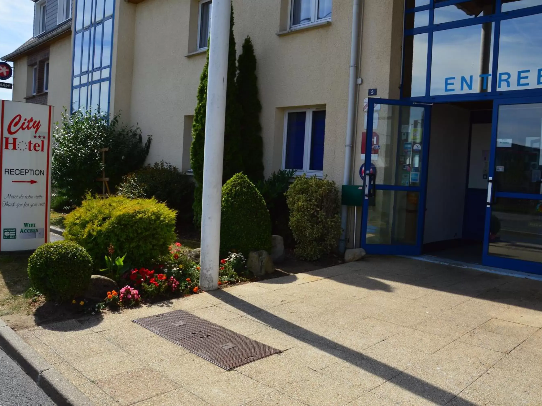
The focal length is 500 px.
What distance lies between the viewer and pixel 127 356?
171 inches

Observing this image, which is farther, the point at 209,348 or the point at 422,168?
the point at 422,168

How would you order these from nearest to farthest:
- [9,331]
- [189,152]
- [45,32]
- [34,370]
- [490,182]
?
[34,370]
[9,331]
[490,182]
[189,152]
[45,32]

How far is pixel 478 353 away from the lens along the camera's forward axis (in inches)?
175

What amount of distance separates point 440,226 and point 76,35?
13612mm

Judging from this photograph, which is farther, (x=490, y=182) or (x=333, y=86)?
(x=333, y=86)

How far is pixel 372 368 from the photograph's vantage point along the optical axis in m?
4.12

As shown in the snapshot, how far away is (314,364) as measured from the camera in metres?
4.20

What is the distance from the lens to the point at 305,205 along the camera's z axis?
826cm

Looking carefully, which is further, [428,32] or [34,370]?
[428,32]

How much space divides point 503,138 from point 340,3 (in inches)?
147

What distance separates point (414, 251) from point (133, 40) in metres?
10.4

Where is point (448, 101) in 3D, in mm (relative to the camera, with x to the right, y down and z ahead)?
(2866, -1641, 8198)

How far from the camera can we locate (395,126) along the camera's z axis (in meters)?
8.51

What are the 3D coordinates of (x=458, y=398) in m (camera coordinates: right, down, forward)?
(1.33, 1.39, 3.60)

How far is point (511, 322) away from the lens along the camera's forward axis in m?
5.33

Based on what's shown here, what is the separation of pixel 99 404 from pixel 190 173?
9216 millimetres

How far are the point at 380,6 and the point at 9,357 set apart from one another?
24.6ft

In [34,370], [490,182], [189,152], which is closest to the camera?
[34,370]

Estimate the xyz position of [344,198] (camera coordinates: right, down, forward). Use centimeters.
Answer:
(127, -9, 871)

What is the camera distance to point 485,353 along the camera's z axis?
175 inches

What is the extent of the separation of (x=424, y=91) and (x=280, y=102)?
2.87 metres

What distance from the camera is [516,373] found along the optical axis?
4038 mm
